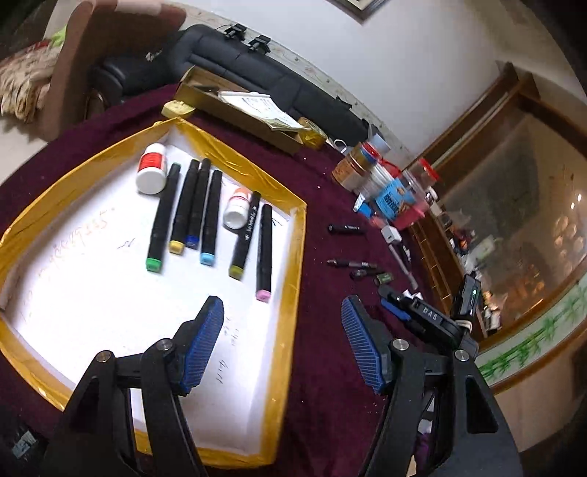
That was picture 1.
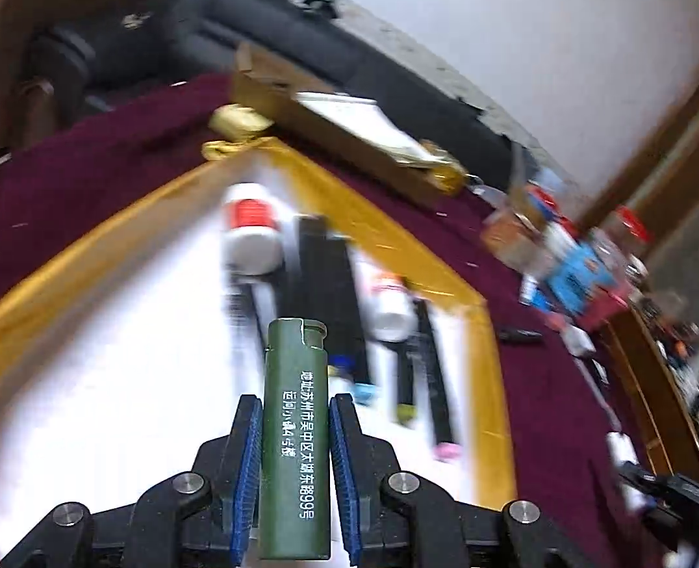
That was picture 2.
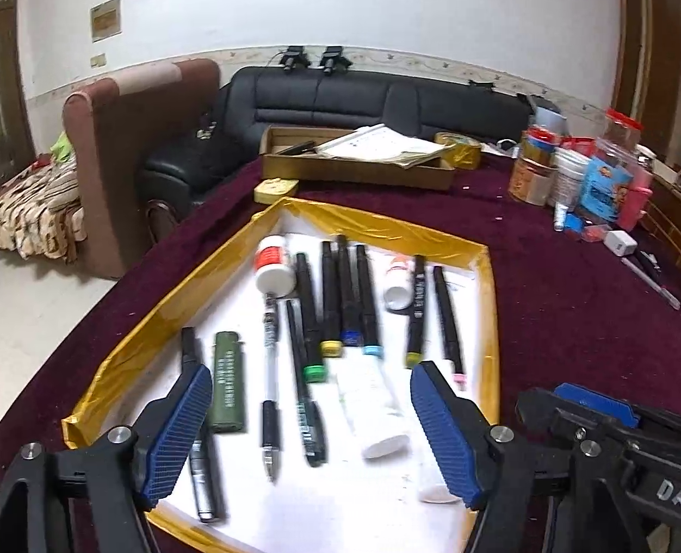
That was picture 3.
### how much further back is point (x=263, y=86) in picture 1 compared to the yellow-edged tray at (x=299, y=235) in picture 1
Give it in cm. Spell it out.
Ninety-six centimetres

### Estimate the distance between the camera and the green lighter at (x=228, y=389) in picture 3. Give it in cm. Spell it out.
Twenty centimetres

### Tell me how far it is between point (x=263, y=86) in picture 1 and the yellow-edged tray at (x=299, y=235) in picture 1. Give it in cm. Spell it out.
One hundred thirty-nine centimetres

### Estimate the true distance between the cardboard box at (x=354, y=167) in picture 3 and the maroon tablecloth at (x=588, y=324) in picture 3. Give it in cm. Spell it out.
Thirty-seven centimetres

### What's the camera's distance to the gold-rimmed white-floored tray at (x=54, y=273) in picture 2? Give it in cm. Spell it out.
Eleven centimetres

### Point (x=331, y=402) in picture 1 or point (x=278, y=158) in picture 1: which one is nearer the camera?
Point (x=331, y=402) in picture 1

